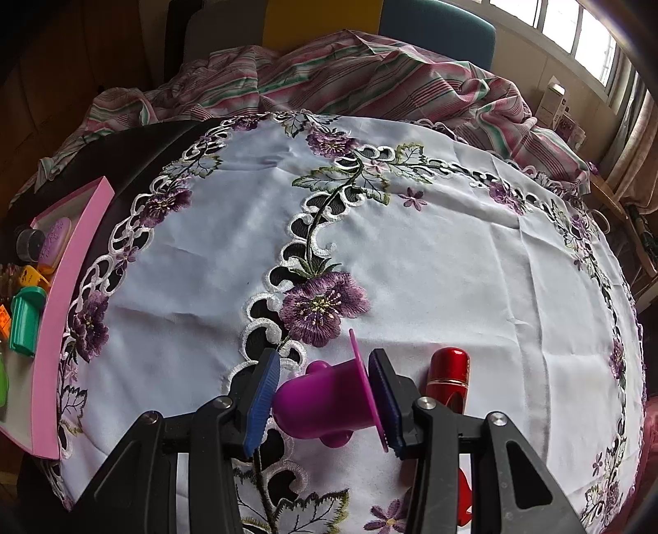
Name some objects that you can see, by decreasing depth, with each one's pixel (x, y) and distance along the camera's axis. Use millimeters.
- white embroidered tablecloth: [290, 232]; 198 mm
- red lipstick tube: [447, 383]; 125 mm

